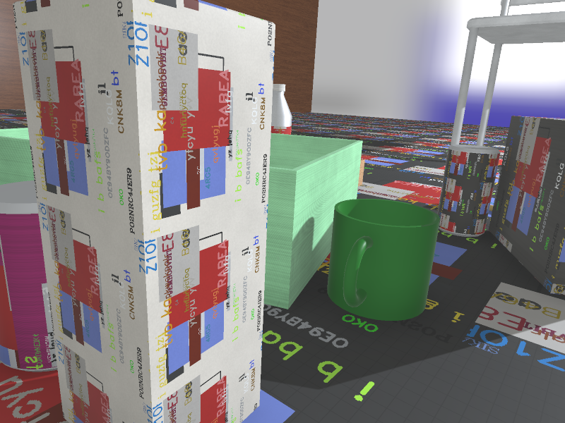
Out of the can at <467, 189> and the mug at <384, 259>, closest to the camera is the mug.
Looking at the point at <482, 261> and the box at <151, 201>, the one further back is the point at <482, 261>.
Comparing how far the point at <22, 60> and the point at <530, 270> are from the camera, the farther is the point at <530, 270>.
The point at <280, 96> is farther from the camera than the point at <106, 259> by 63.2 cm.
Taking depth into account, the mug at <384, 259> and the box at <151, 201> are 22.2 cm apart.
